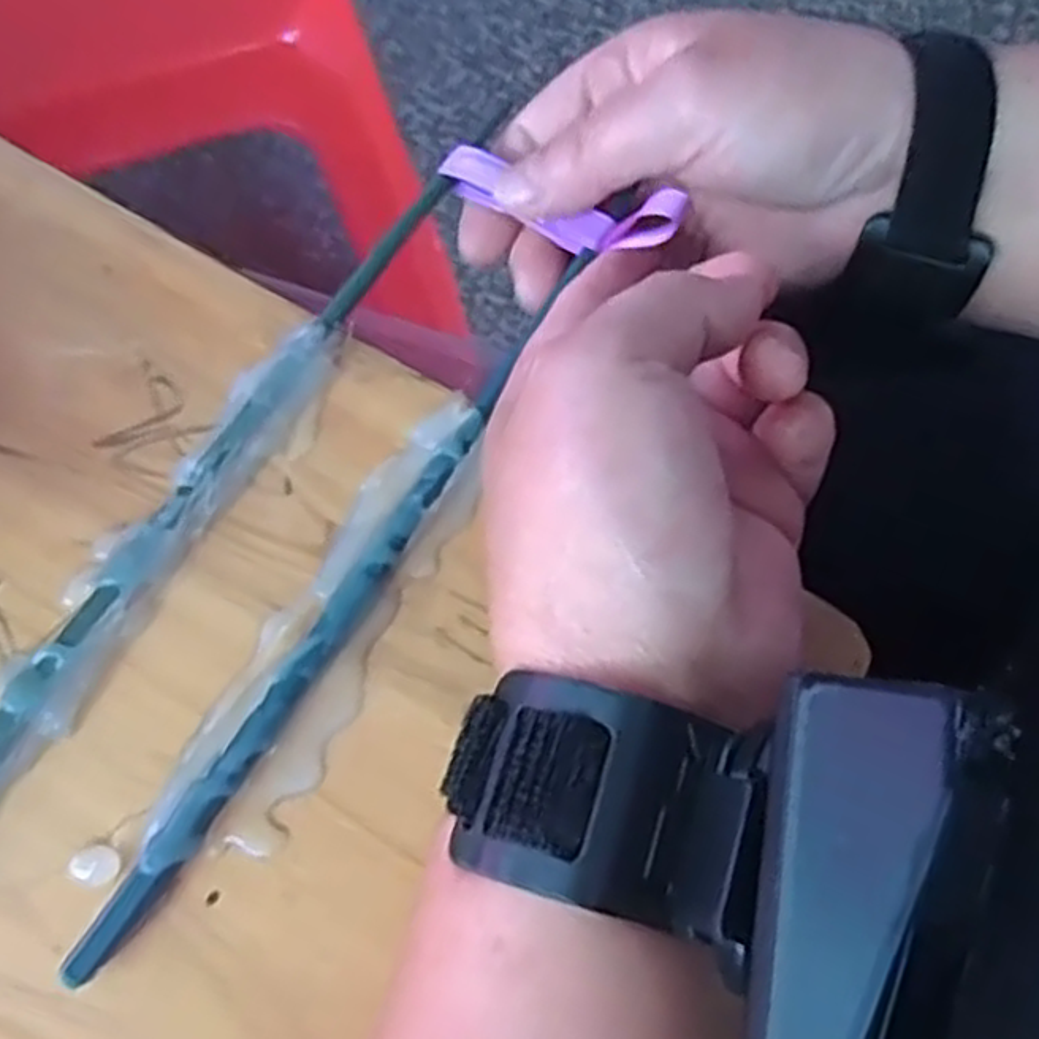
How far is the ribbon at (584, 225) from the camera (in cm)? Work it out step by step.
Endpoints: (437, 172), (681, 224)
Real span ≈ 6.7 cm
Span in pixels = √((681 - 437)² + (224 - 172)²) = 249 px
Focal length ≈ 1040 px
Distance = focal length · real span / span in pixels = 1040 · 6.7 / 249 = 28.0 cm
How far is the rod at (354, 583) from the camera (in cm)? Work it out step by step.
Endpoints: (592, 252), (64, 982)
Real span ≈ 21.6 cm
Span in pixels = √((592 - 64)² + (982 - 252)²) = 901 px
Distance = focal length · real span / span in pixels = 1040 · 21.6 / 901 = 24.9 cm
